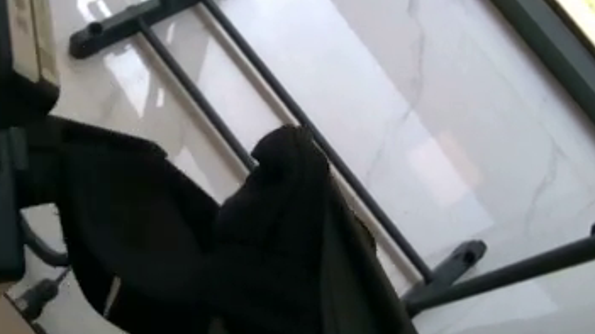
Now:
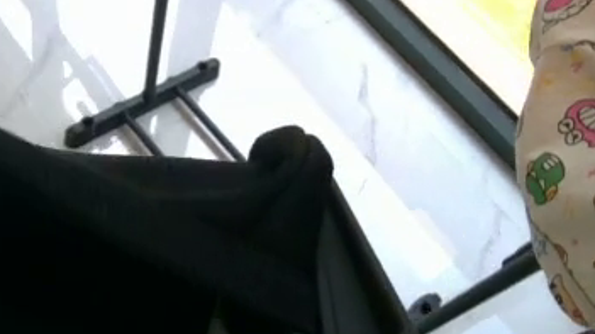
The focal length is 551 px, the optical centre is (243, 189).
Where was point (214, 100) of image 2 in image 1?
[241, 7]
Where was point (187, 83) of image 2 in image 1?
out of view
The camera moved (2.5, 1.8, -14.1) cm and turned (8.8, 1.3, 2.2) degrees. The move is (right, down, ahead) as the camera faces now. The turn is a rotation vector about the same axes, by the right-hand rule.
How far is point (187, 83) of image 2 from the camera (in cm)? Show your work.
Match in image 1: out of view, so can't triangulate
Estimated depth ≈ 119.4 cm
